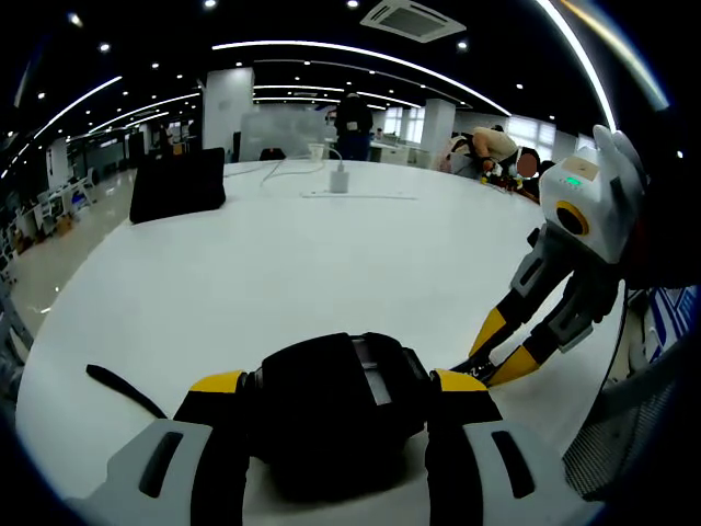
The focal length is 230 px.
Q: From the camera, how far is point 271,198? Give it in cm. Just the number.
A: 48.8
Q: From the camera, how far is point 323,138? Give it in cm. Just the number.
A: 111.1
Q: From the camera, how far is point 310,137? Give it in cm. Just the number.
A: 109.4
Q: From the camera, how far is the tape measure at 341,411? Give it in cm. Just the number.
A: 6.8
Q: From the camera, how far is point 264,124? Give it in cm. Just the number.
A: 101.2
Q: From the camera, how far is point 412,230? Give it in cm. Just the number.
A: 41.1
